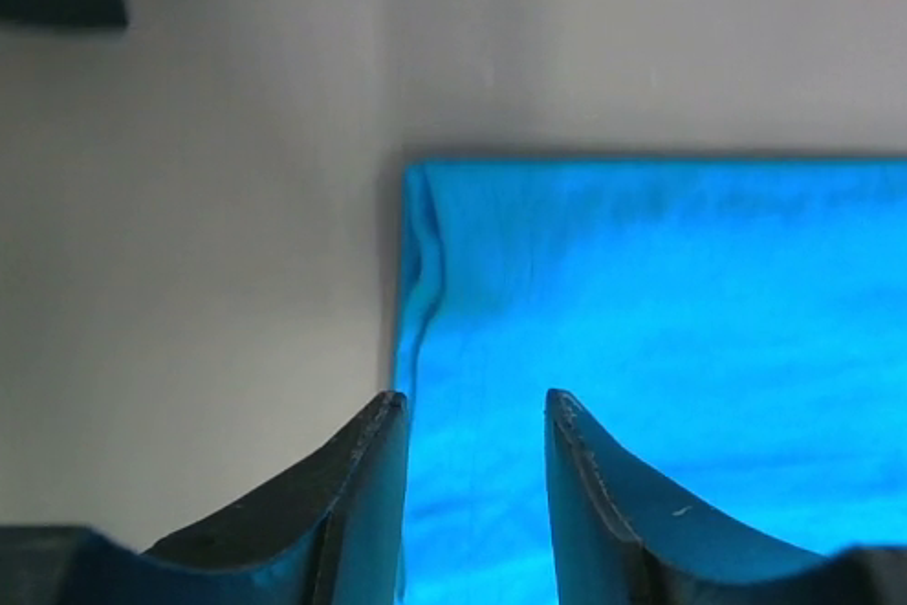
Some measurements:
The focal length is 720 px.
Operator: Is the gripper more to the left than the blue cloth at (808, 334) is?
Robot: Yes.
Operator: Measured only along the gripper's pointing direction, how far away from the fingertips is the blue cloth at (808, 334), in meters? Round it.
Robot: I'd say 0.04 meters.
